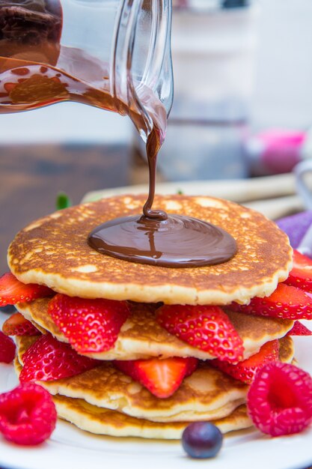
Q: What distance separates the golden pancake at pixel (151, 283) from the camera?
A) 14.5 inches
B) 54.1 inches
C) 28.0 inches
A: A) 14.5 inches
Q: What distance separates the red strawberry slice at pixel (203, 330) from the camera?
A) 3.4 inches
B) 14.5 inches
C) 7.1 inches
A: B) 14.5 inches
Q: What distance separates the stack of pancakes at pixel (141, 330) from the camera?
A) 3.7 inches
B) 29.7 inches
C) 14.9 inches
D) 7.5 inches
A: C) 14.9 inches
Q: What distance separates the surface at (286, 398) from the camera?
A) 14.5 inches
B) 64.0 inches
C) 30.4 inches
D) 6.9 inches
A: A) 14.5 inches
